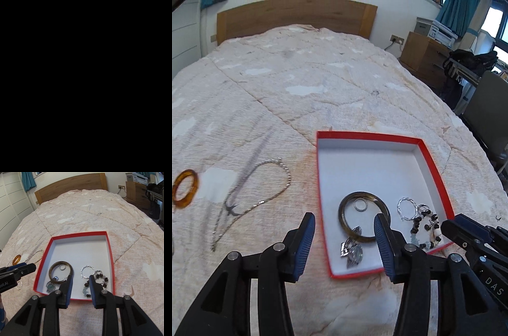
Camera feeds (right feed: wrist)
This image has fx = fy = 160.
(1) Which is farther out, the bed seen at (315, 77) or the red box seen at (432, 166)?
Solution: the bed
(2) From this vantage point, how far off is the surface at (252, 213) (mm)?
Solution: 186 mm
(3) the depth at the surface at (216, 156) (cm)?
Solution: 22.6 cm
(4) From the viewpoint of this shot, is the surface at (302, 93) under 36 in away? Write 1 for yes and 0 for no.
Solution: 1
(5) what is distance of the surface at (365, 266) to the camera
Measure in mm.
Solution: 174 mm
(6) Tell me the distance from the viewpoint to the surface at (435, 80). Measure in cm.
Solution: 131.5 cm
